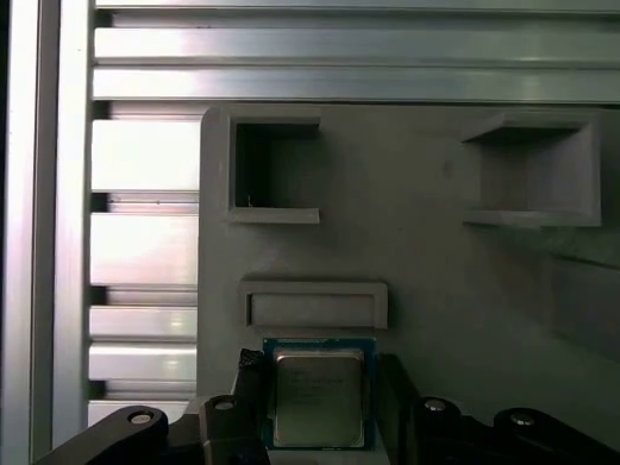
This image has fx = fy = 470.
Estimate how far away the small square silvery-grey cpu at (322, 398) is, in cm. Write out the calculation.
True size ≈ 2.8 cm
Edges: (275, 398), (363, 398)
Apparent size = 363 − 275 = 88 px
Depth = focal length × true size / apparent size = 470 × 2.8 / 88 = 15.0 cm
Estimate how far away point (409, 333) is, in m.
0.192
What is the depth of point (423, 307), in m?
0.193
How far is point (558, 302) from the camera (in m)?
0.185
